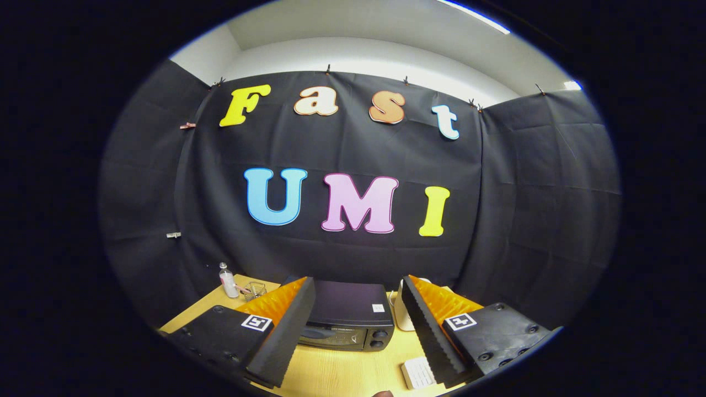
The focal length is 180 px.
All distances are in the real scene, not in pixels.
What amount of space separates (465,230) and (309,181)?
917 mm

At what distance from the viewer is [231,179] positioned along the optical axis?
0.783 meters

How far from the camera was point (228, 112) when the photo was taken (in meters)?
0.753

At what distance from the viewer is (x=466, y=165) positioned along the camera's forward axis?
914mm

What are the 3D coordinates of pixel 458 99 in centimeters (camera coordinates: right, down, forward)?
(70.1, -84.8, 89.5)

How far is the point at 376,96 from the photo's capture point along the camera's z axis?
2.768 feet

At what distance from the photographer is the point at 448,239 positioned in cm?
91.0

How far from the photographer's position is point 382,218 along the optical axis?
0.866 meters

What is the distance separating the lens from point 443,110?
882 mm

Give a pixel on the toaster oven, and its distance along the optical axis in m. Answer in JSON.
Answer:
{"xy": [348, 320], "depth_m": 0.340}

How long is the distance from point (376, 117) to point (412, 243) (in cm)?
78.6

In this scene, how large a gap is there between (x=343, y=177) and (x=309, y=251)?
0.447 meters

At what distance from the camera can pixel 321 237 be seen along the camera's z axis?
33.15 inches

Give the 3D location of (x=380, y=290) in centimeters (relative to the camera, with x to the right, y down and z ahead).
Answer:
(6.8, 29.1, 48.1)

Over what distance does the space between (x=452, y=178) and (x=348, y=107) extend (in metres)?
0.716
